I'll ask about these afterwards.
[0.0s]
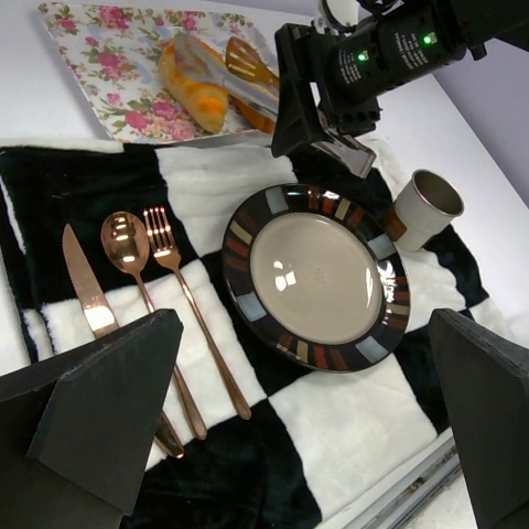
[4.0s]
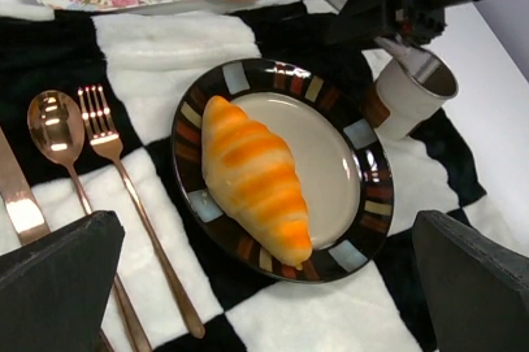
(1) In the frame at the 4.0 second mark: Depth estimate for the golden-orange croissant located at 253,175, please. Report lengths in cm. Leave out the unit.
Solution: 39.2
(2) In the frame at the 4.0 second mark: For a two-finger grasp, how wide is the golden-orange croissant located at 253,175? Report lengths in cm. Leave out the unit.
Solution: 7.1
